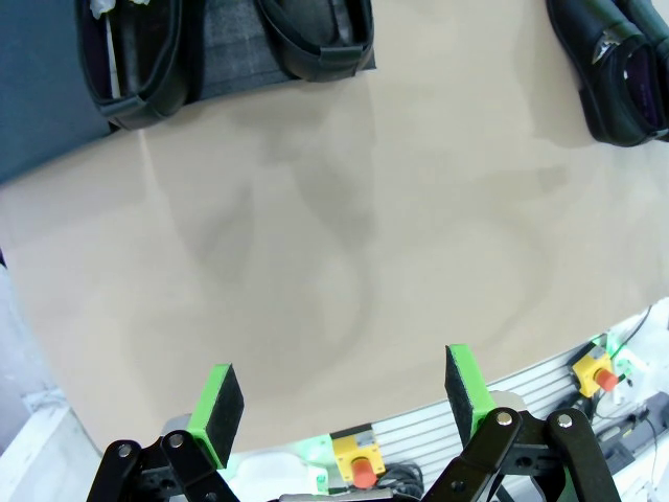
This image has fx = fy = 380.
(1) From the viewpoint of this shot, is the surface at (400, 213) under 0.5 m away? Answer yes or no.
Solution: yes
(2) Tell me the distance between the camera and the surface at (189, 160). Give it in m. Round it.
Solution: approximately 0.34 m
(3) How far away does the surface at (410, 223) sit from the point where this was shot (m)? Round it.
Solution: approximately 0.39 m
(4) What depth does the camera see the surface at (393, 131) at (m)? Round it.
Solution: approximately 0.36 m
